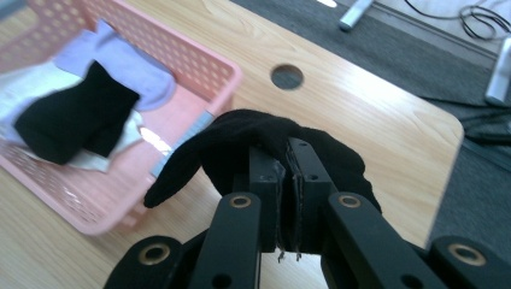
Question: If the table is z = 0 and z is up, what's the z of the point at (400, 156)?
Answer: 0mm

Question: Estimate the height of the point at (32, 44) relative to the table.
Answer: 31mm

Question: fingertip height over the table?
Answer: 201mm

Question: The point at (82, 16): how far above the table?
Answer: 27mm

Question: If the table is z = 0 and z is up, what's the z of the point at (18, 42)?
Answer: 42mm

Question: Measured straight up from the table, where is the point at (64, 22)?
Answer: 32mm

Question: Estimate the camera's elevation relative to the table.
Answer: 305mm

